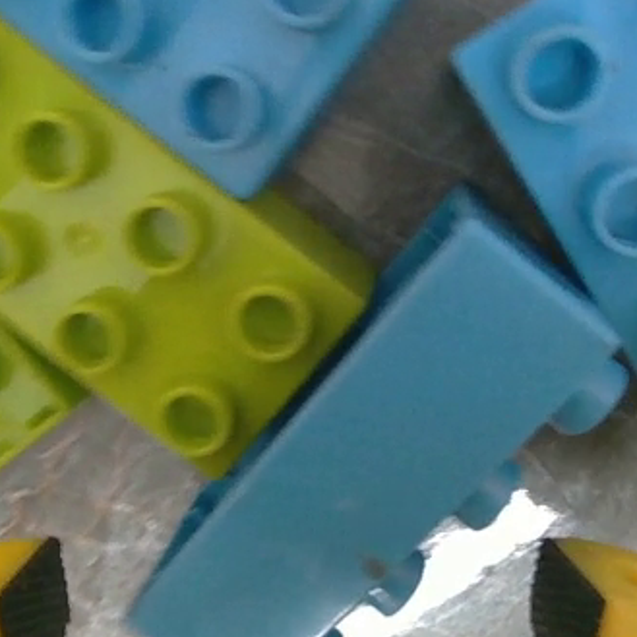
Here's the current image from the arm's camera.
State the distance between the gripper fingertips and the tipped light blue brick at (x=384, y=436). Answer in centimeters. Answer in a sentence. The gap from the gripper tips to the tipped light blue brick at (x=384, y=436) is around 2.6 centimeters.
